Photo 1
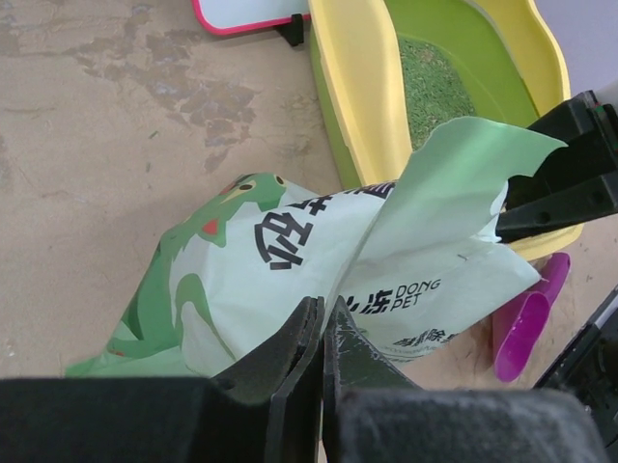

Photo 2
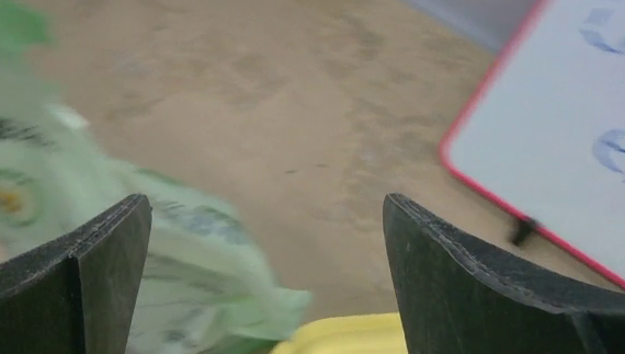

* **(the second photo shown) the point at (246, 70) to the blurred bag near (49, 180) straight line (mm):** 362
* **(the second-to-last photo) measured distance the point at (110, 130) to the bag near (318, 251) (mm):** 275
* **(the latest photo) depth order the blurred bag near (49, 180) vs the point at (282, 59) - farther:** point at (282, 59)
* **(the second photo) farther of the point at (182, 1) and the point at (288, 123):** point at (182, 1)
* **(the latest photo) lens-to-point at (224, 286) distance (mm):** 294
